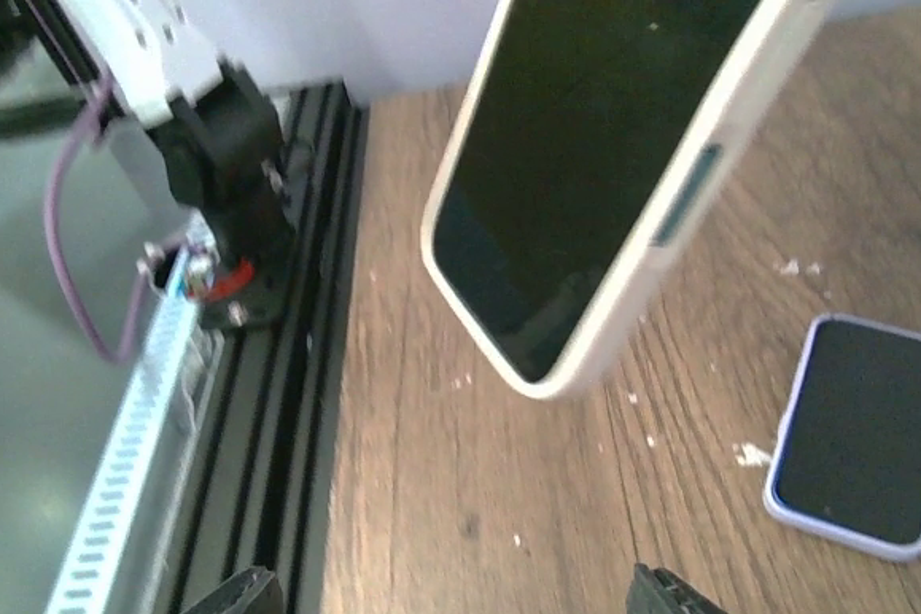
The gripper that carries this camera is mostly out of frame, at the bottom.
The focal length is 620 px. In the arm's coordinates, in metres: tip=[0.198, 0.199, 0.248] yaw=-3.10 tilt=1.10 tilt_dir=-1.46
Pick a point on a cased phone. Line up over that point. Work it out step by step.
Cased phone: pixel (598, 174)
Spot straight below the gripper: below the image
Gap right in the image ≈ 0.030 m
Gap up in the image ≈ 0.078 m
Image right, in the arm's axes = (cos(yaw), sin(yaw)) = (cos(-3.10), sin(-3.10)) = (-0.999, -0.042)
Image up, in the arm's axes = (-sin(yaw), cos(yaw)) = (0.042, -0.999)
Move = gap right * image right + gap up * image up = 0.030 * (-0.999, -0.042) + 0.078 * (0.042, -0.999) = (-0.027, -0.079) m
Goal = tip + move = (0.198, 0.199) + (-0.027, -0.079) = (0.171, 0.120) m
Distance to move = sqrt((-0.027)^2 + (-0.079)^2) = 0.083 m
Lined up before the move (within 0.02 m)? 0.083 >= 0.02, so no
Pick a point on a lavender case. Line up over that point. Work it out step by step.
Lavender case: pixel (862, 438)
Spot straight below the gripper: below the image
Gap right in the image ≈ 0.202 m
Gap up in the image ≈ 0.157 m
Image right, in the arm's axes = (cos(yaw), sin(yaw)) = (cos(-3.10), sin(-3.10)) = (-0.999, -0.042)
Image up, in the arm's axes = (-sin(yaw), cos(yaw)) = (0.042, -0.999)
Move = gap right * image right + gap up * image up = 0.202 * (-0.999, -0.042) + 0.157 * (0.042, -0.999) = (-0.195, -0.165) m
Goal = tip + move = (0.198, 0.199) + (-0.195, -0.165) = (0.003, 0.034) m
Distance to move = sqrt((-0.195)^2 + (-0.165)^2) = 0.255 m
Lined up before the move (within 0.02 m)? 0.255 >= 0.02, so no
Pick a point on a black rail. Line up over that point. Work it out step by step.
Black rail: pixel (282, 415)
Spot straight below the gripper: below the image
Gap right in the image ≈ -0.154 m
Gap up in the image ≈ 0.218 m
Image right, in the arm's axes = (cos(yaw), sin(yaw)) = (cos(-3.10), sin(-3.10)) = (-0.999, -0.042)
Image up, in the arm's axes = (-sin(yaw), cos(yaw)) = (0.042, -0.999)
Move = gap right * image right + gap up * image up = -0.154 * (-0.999, -0.042) + 0.218 * (0.042, -0.999) = (0.163, -0.211) m
Goal = tip + move = (0.198, 0.199) + (0.163, -0.211) = (0.361, -0.012) m
Distance to move = sqrt(0.163^2 + (-0.211)^2) = 0.267 m
Lined up before the move (within 0.02 m)? 0.267 >= 0.02, so no
